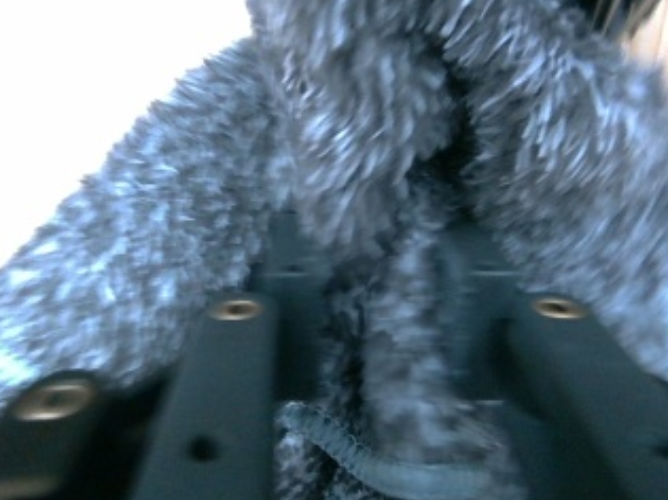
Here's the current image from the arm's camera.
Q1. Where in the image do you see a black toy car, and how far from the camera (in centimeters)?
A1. No black toy car visible

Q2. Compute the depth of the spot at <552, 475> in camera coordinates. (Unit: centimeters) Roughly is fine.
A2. 6

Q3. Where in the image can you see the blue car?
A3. Can't see any blue car

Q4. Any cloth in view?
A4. Yes

